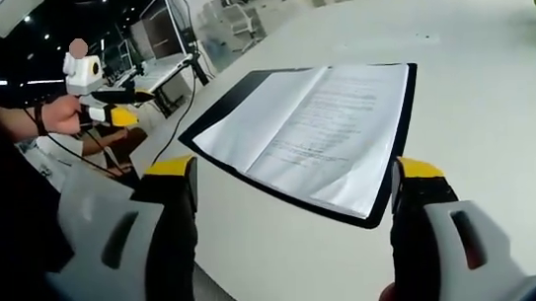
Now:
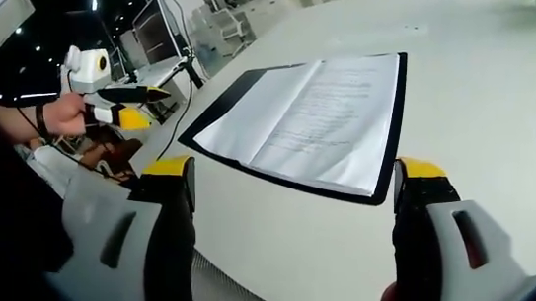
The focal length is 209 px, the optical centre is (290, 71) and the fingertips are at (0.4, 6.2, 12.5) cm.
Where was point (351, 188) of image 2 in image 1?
[346, 210]
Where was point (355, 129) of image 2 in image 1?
[356, 145]
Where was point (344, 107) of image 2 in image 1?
[346, 119]
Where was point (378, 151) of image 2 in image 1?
[378, 172]
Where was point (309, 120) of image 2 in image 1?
[309, 132]
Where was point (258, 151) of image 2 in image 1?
[255, 160]
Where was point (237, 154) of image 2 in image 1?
[234, 161]
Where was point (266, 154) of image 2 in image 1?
[263, 164]
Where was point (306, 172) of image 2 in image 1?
[301, 187]
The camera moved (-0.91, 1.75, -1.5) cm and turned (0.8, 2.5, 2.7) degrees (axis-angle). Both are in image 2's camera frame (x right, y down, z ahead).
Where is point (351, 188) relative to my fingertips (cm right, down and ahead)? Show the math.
Match in image 1: (346, 210)
Lens distortion: too large to triangulate
Estimated depth ≈ 19.7 cm
Right of the camera ≈ 6.8 cm
Down from the camera ≈ 12.9 cm
Offset = (right, down, depth) − fingertips = (6.8, 12.9, 19.7) − (0.4, 6.2, 12.5) = (6.4, 6.7, 7.2) cm
Would closing now pinch that exact spot? no
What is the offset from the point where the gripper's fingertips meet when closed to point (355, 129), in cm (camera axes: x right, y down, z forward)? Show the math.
Match in image 1: (356, 145)
Lens distortion: too large to triangulate
Estimated depth ≈ 27.2 cm
Right of the camera ≈ 9.1 cm
Down from the camera ≈ 7.9 cm
Offset = (right, down, depth) − fingertips = (9.1, 7.9, 27.2) − (0.4, 6.2, 12.5) = (8.7, 1.7, 14.7) cm
Would closing now pinch that exact spot? no
